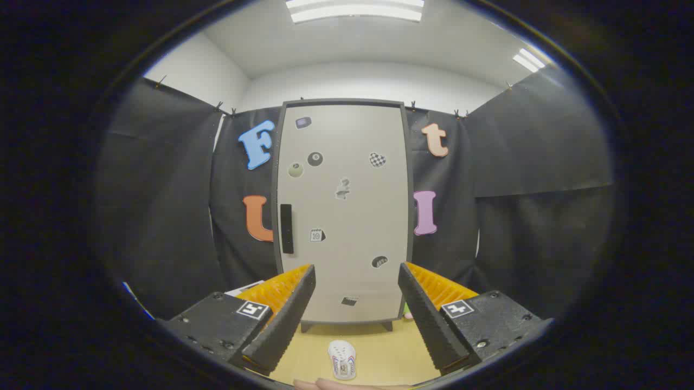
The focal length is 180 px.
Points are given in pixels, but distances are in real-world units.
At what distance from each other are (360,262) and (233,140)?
1.243 metres

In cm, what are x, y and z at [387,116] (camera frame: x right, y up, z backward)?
(9.4, 26.2, -41.5)

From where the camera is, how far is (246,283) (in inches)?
35.38

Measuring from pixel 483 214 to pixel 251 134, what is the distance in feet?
5.154

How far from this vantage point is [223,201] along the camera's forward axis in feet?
3.058

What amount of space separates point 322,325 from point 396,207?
578mm

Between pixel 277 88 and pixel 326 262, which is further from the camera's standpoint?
pixel 277 88

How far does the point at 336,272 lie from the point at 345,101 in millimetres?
516

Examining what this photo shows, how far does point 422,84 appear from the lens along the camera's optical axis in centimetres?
129.7

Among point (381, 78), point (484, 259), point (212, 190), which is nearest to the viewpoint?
point (484, 259)

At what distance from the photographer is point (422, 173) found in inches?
35.56

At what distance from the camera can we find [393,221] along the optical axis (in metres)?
0.420

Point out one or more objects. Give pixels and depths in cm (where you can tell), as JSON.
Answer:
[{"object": "yellowish floor", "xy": [384, 352]}, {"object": "shoe cabinet", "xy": [347, 216], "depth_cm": 41.5}, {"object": "black vertical handle", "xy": [287, 228], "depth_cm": 40.1}]

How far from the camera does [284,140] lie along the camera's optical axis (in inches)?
16.07

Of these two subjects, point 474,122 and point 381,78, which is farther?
point 381,78

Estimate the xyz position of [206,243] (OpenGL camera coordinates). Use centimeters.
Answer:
(-95.1, -31.1, -84.1)

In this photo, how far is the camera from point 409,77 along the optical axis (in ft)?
4.298

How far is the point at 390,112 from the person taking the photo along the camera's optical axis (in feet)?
1.363
